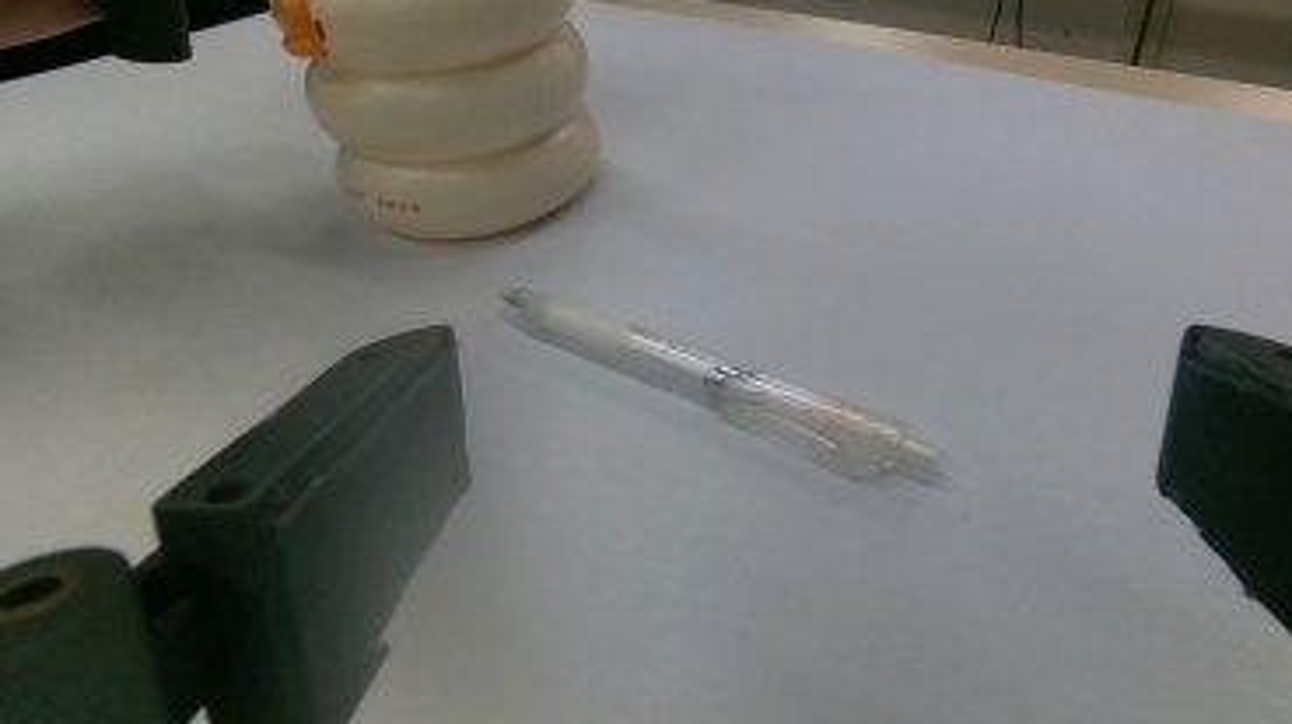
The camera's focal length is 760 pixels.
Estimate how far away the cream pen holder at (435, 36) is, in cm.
25.5
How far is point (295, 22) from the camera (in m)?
0.23
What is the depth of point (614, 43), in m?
0.46
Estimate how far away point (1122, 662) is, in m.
0.15
